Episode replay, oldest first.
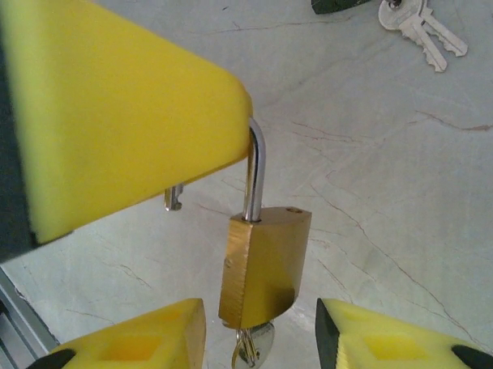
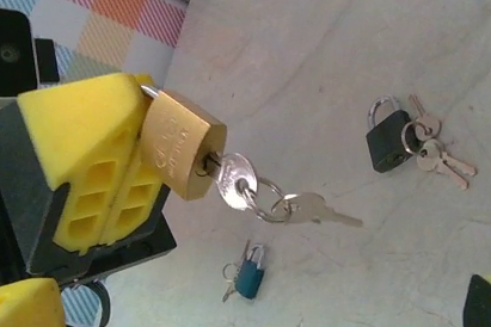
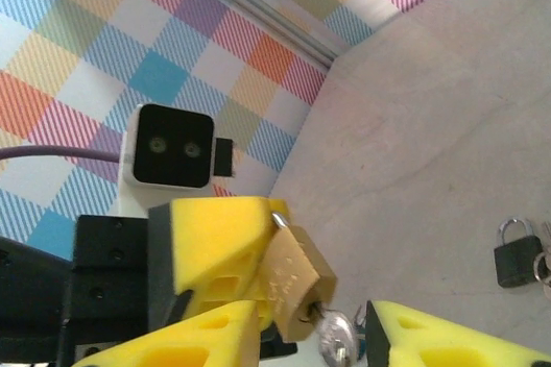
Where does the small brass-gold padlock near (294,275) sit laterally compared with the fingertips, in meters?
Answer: left: 0.005 m
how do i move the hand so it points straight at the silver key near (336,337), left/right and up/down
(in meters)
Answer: right: 0.006 m, down: 0.012 m
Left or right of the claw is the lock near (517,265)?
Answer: right
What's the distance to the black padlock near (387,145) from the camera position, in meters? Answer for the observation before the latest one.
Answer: 0.288 m
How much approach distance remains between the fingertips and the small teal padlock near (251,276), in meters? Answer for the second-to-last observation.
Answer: 0.214 m
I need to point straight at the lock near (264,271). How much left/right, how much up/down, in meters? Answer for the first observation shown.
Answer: right: 0.001 m, up: 0.024 m
